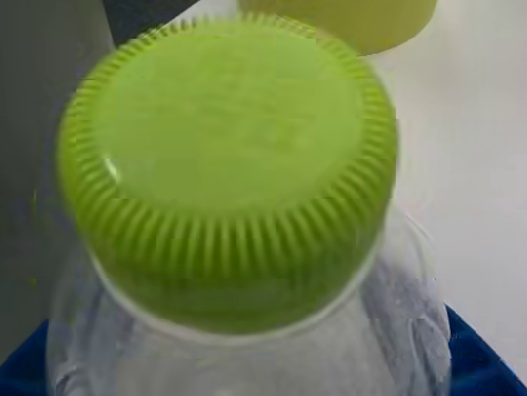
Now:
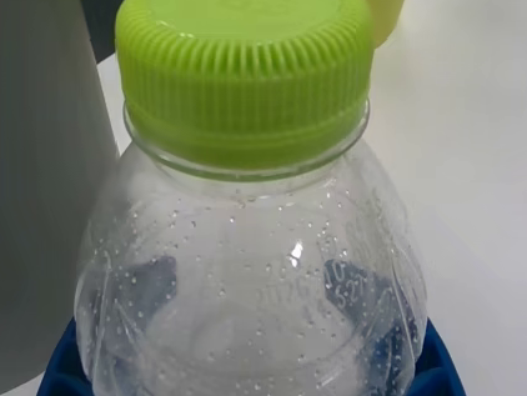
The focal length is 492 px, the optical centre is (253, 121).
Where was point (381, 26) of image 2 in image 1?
[421, 11]
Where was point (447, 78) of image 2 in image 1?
[495, 65]
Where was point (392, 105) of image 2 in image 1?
[437, 98]
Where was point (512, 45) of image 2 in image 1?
out of view
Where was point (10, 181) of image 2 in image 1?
[33, 220]
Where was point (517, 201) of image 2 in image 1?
out of view
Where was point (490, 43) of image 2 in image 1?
out of view
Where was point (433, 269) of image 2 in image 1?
[496, 282]
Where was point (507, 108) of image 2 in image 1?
out of view
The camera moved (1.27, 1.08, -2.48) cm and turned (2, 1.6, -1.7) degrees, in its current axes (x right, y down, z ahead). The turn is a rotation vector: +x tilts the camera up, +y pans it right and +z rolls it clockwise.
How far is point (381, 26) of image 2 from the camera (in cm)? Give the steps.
Match in image 1: (421, 11)
Lens distortion: small
Corrected for the turn = (421, 11) rotated by (-2, -1.6, 1.7) degrees = (408, 35)
Shift in x = 408 − 381 = 27 px
Pixels from centre = 408 − 253 = 155 px
Depth = (focal length × move right − pixels from centre × move ahead) / shift = (492 × 1.27 − 155 × (-2.48)) / 27 = (624.84 − (-384.4)) / 27 = 1009.24 / 27 = 37.4 cm
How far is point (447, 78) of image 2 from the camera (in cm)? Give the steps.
Match in image 1: (495, 65)
Lens distortion: small
Corrected for the turn = (495, 65) rotated by (-2, -1.6, 1.7) degrees = (479, 90)
Shift in x = 479 − 447 = 32 px
Pixels from centre = 479 − 253 = 226 px
Depth = (focal length × move right − pixels from centre × move ahead) / shift = (492 × 1.27 − 226 × (-2.48)) / 32 = (624.84 − (-560.48)) / 32 = 1185.32 / 32 = 37.0 cm
